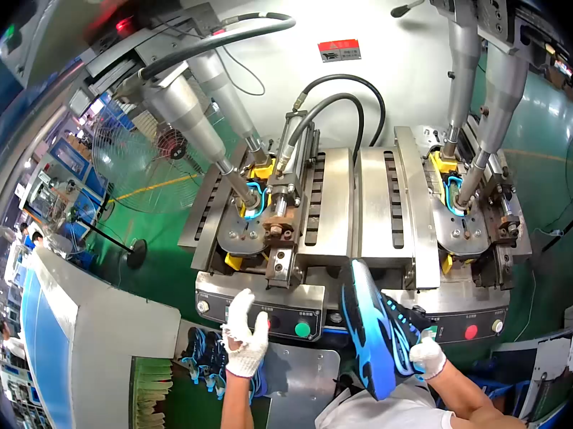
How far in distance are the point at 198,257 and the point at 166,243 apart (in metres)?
1.93

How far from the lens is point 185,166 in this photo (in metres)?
0.97

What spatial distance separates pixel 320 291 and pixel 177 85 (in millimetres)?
560

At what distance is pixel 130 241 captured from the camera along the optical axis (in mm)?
2251

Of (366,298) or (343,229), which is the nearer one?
(366,298)

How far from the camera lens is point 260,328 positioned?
381 mm

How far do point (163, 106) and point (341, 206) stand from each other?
464 mm

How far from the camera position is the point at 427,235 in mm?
423

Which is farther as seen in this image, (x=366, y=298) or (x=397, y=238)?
(x=397, y=238)

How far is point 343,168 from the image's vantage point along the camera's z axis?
617mm

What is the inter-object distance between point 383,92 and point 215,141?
23.11 inches

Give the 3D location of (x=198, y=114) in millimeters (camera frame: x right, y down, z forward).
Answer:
(-164, -190, 363)

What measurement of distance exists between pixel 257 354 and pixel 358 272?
246 millimetres

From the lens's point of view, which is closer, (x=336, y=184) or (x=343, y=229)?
(x=343, y=229)

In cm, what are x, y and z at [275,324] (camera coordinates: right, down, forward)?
(-3.0, 30.3, 55.5)

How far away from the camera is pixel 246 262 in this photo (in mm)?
644

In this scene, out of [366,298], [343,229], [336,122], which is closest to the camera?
[366,298]

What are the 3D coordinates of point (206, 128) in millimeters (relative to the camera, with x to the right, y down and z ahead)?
(-156, -172, 391)

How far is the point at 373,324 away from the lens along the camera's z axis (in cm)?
24.6

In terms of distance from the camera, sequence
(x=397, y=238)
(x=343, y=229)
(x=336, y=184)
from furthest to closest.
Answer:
(x=336, y=184)
(x=343, y=229)
(x=397, y=238)

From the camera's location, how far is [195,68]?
0.39 metres

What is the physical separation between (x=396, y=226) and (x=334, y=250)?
0.16 m

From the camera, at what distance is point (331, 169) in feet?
2.05
